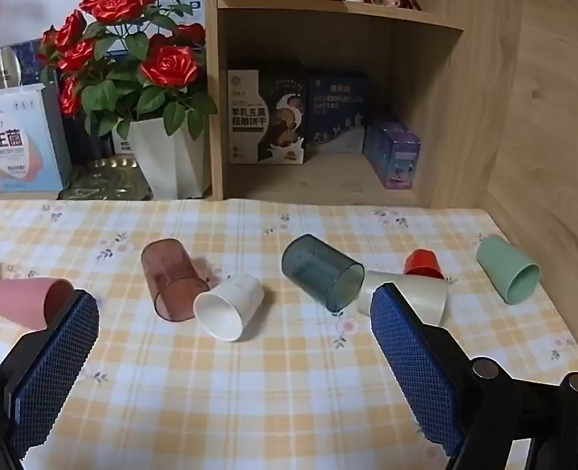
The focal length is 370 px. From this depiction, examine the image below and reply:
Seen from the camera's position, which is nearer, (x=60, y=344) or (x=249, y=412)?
(x=60, y=344)

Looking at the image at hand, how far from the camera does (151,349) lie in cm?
40.3

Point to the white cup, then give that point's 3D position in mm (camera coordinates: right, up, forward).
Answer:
(230,306), at (-65, -82, 420)

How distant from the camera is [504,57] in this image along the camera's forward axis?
0.538m

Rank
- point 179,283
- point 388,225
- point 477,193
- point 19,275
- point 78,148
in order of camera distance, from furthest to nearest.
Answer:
point 78,148
point 477,193
point 388,225
point 19,275
point 179,283

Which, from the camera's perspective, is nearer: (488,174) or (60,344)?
(60,344)

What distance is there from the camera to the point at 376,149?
83.7 cm

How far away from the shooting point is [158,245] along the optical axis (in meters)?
0.461

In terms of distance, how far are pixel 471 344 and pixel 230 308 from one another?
31.3 cm

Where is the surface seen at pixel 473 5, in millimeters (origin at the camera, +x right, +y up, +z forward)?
(328, 364, 486)

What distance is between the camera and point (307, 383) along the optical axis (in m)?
0.388

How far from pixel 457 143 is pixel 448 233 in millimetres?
165

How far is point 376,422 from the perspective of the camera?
13.74 inches

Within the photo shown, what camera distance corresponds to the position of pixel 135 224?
595 millimetres

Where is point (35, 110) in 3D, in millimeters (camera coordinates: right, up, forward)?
(-503, 244, 597)

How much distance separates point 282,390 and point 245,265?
0.211 metres

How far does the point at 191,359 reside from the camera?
1.309 ft

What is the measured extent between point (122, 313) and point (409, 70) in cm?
74.0
